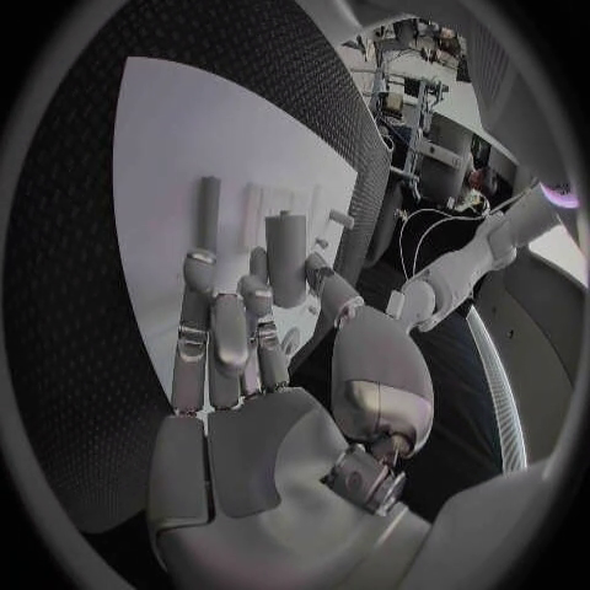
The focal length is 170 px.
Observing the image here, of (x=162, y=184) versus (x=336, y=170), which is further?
(x=336, y=170)

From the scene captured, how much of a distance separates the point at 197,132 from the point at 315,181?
16.5 centimetres

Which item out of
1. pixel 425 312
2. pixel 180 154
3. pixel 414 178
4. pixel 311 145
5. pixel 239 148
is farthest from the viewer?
pixel 414 178

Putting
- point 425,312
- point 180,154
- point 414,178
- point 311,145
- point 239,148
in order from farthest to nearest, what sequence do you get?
point 414,178 > point 425,312 > point 311,145 > point 239,148 > point 180,154

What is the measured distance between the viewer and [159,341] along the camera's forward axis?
0.12 m

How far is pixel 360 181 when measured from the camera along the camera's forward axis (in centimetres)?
34.6

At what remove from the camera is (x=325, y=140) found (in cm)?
19.4

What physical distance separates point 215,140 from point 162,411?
0.24m

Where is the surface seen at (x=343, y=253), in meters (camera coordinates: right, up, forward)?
(0.148, 0.089, 0.436)

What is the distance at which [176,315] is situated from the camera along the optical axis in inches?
5.10

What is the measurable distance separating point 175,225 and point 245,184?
69 millimetres

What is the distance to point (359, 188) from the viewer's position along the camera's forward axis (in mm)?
355

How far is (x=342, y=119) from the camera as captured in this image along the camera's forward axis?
0.660 feet

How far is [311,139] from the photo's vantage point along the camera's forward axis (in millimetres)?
172

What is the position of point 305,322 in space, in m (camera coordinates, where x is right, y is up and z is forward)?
(0.038, -0.057, 0.401)

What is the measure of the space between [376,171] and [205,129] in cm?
51.6

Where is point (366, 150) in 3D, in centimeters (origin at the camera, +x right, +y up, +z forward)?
(18.4, 27.5, 31.2)

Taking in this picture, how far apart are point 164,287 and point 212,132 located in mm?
105

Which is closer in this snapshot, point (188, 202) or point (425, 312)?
point (188, 202)

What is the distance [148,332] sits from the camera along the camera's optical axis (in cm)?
11.0

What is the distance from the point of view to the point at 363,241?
579 mm

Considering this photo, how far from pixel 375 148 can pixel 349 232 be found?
0.21m
